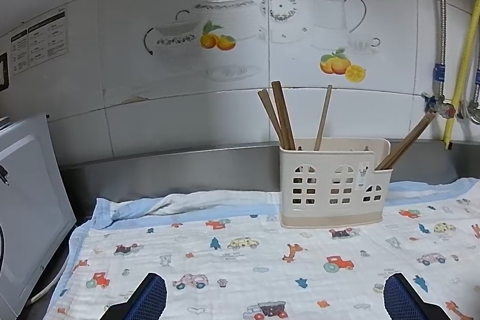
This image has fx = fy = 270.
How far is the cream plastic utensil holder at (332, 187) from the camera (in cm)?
47.7
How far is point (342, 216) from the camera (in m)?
0.466
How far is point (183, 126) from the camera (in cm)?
49.4
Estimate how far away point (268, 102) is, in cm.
36.1
